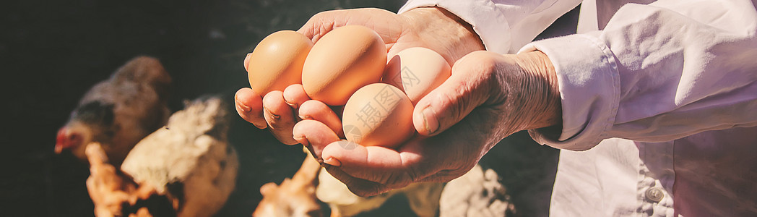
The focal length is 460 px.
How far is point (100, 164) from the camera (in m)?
0.397
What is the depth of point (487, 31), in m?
0.346
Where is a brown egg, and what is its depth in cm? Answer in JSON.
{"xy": [343, 64], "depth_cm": 27.7}
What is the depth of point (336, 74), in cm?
27.6
